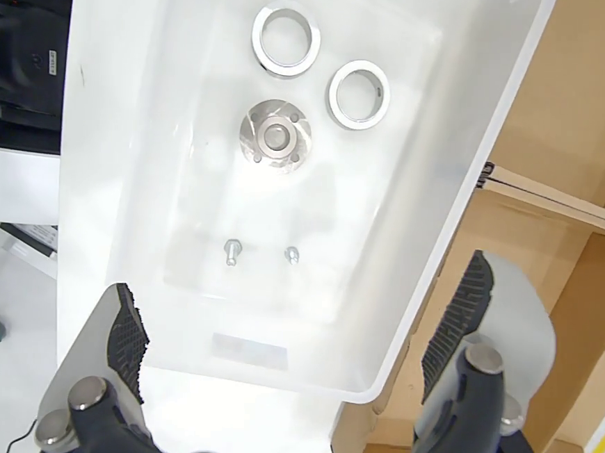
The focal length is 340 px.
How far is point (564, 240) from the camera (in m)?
0.339
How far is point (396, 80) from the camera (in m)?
0.262
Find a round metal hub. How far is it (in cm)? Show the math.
Location: (275, 137)
Edges: (241, 123), (311, 144)
Apparent size = √((311 − 241)² + (144 − 123)²) = 73 px
Physical size ≈ 5.5 cm
Depth = focal length × physical size / apparent size = 340 × 5.5 / 73 = 25.6 cm
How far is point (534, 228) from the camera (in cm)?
32.8
